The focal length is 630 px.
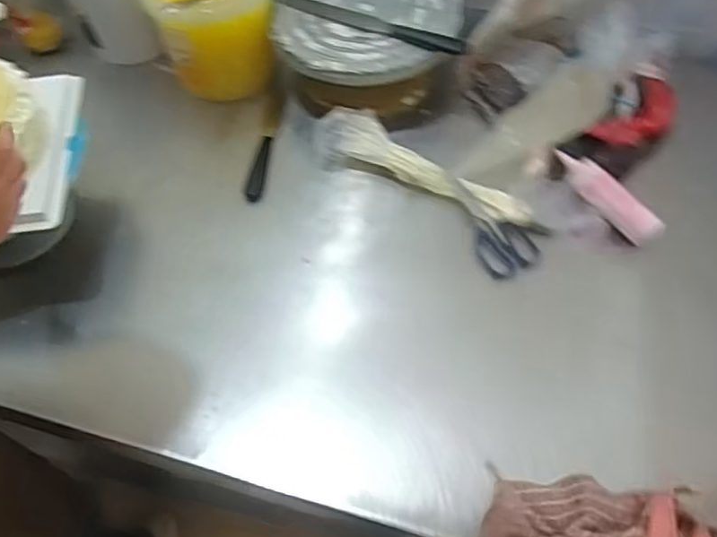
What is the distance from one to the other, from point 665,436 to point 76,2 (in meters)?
1.063

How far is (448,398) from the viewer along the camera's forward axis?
0.738 metres

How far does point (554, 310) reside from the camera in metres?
0.782

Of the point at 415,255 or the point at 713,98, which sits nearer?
the point at 415,255

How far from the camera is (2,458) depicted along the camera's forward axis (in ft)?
2.718

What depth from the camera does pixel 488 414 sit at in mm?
723

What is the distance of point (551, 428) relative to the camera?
2.320 feet

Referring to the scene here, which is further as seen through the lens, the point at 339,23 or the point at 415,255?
the point at 339,23

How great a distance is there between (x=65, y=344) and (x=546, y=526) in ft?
2.054

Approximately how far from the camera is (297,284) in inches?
32.53

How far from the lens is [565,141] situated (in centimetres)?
93.1

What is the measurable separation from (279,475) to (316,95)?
1.934ft

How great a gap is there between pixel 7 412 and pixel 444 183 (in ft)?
2.192

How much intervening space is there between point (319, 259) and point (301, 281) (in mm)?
40

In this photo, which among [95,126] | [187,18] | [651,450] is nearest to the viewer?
[651,450]

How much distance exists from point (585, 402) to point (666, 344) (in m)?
0.131

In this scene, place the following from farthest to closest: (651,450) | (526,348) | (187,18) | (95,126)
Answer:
(95,126), (187,18), (526,348), (651,450)

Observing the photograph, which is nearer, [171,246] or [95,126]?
[171,246]

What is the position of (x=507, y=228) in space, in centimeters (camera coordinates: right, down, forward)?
(19.7, -5.5, 84.7)

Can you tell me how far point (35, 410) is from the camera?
2.664 ft

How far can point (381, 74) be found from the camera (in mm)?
875

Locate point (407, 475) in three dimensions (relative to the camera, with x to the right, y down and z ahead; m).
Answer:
(0.052, 0.224, 0.697)

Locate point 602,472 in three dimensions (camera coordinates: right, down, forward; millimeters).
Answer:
(249, 208, 670)
